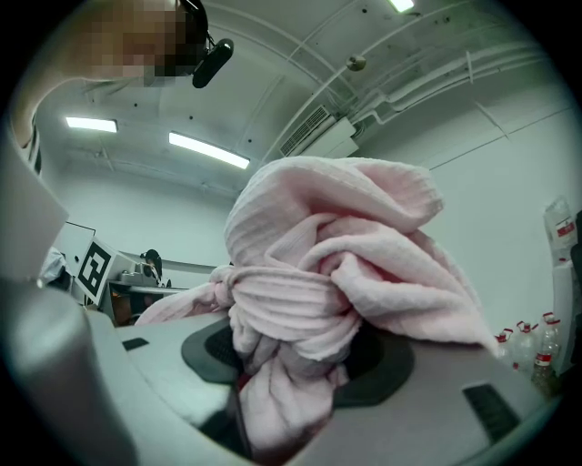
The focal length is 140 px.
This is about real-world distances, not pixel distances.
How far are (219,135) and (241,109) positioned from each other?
25.12 inches

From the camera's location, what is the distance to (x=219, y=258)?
2709 mm

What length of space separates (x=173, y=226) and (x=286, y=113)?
2.909m

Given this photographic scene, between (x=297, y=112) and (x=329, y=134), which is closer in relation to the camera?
(x=297, y=112)

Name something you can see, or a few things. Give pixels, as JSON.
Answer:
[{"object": "pink cloth", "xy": [318, 274]}]

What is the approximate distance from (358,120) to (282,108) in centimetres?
115.3

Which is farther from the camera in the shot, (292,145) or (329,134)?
(292,145)

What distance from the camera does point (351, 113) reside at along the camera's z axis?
135.7cm

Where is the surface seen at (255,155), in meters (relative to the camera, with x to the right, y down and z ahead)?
(-0.730, -1.560, 2.442)

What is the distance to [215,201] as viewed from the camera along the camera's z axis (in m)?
2.926

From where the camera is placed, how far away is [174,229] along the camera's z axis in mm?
2234

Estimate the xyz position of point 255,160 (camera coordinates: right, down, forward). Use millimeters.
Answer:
(-717, -1425, 2425)

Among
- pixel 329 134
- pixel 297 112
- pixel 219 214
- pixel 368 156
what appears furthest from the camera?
pixel 219 214

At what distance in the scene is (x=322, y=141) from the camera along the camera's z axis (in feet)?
5.455

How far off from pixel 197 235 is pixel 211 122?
213.5 centimetres

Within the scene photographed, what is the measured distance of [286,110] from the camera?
5.550 feet

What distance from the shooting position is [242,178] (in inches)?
110.97

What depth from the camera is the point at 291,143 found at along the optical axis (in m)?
1.770
